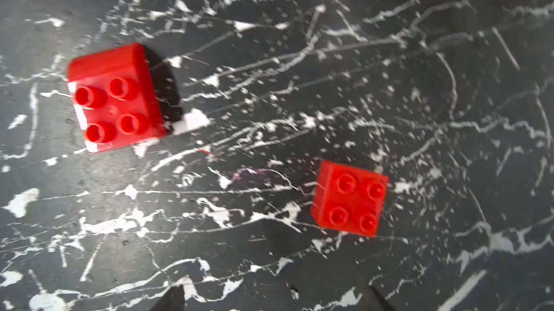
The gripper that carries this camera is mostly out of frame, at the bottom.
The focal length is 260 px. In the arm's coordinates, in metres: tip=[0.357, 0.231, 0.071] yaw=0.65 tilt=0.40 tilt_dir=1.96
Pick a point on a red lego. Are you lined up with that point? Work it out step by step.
Red lego: pixel (111, 84)
Going straight down, the gripper lands at: (264, 235)
Offset right in the picture ≈ -0.072 m
Offset up in the picture ≈ 0.077 m
Picture right, in the arm's axes = (cos(yaw), sin(yaw)) = (cos(0.65), sin(0.65)) = (0.796, 0.605)
Picture up, in the arm's axes = (-sin(yaw), cos(yaw)) = (-0.605, 0.796)
Move = offset right * picture right + offset up * picture up = -0.072 * (0.796, 0.605) + 0.077 * (-0.605, 0.796) = (-0.104, 0.018) m
New position = tip + move = (0.357, 0.231) + (-0.104, 0.018) = (0.253, 0.249) m
Length of the move = sqrt((-0.104)^2 + 0.018^2) = 0.106 m
Lined up (within 0.02 m)? 0.106 >= 0.02, so no
